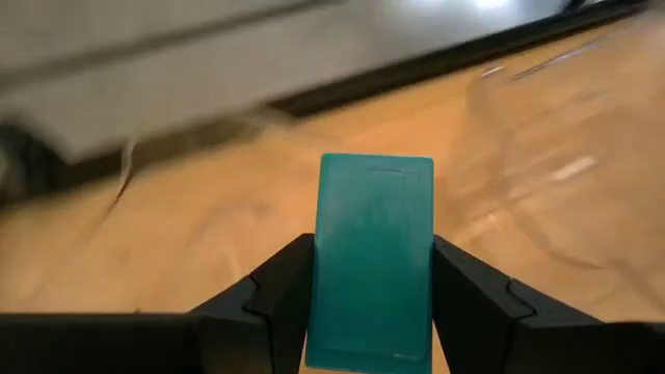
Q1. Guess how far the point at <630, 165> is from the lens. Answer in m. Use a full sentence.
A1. The point at <630, 165> lies at roughly 0.310 meters from the camera.

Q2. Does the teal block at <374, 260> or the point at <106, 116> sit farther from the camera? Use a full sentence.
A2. Of the teal block at <374, 260> and the point at <106, 116>, the one farther from the camera is the point at <106, 116>.

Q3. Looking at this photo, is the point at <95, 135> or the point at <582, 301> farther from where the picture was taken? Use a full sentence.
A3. Measured from the camera, the farther of the point at <95, 135> and the point at <582, 301> is the point at <95, 135>.

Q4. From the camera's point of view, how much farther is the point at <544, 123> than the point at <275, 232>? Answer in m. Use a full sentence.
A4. Seen from the camera, the point at <544, 123> lies further off than the point at <275, 232> by about 0.064 meters.

